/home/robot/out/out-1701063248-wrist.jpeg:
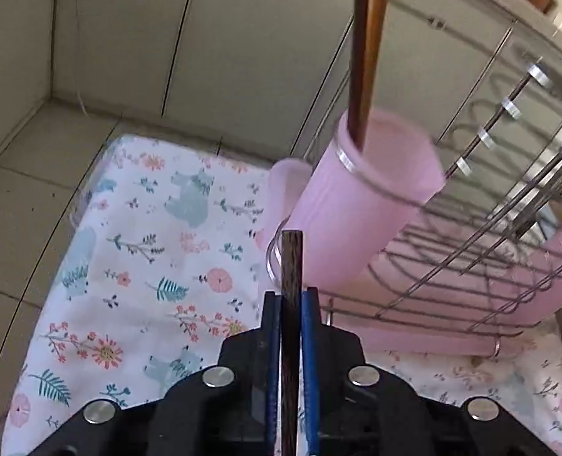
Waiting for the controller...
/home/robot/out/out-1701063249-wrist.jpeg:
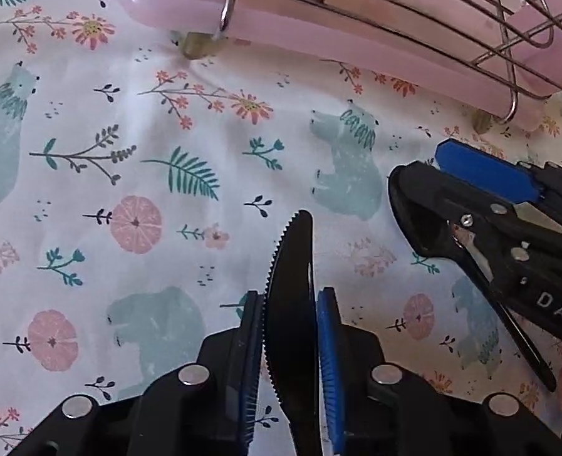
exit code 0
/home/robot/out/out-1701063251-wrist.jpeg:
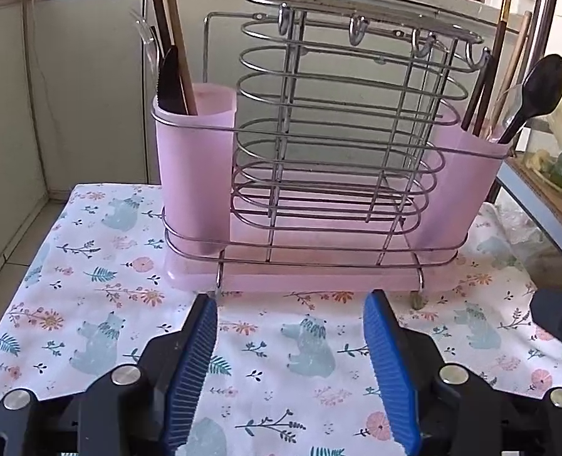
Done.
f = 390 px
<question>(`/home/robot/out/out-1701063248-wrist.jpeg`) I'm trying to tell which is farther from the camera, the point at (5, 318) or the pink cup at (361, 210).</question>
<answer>I think the point at (5, 318).</answer>
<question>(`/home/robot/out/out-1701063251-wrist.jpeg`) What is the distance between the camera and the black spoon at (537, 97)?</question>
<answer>It's roughly 8.9 inches from the lens.</answer>
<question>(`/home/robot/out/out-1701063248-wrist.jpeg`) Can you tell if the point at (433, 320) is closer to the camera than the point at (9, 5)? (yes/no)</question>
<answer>Yes.</answer>
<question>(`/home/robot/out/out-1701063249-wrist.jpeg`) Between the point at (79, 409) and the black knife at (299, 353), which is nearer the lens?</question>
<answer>The point at (79, 409) is closest.</answer>
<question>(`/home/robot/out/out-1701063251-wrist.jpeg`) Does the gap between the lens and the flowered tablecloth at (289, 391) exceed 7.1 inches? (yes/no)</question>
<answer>Yes.</answer>
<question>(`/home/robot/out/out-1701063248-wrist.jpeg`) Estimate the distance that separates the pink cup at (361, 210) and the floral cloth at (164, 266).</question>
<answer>Somewhere around 6.4 inches.</answer>
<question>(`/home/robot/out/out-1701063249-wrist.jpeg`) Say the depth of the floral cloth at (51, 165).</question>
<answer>4.4 inches or so.</answer>
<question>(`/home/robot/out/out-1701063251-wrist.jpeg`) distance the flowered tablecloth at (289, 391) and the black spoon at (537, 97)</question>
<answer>approx 11.1 inches</answer>
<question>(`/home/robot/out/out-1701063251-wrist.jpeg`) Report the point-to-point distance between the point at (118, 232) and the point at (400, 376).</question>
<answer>13.7 inches or so.</answer>
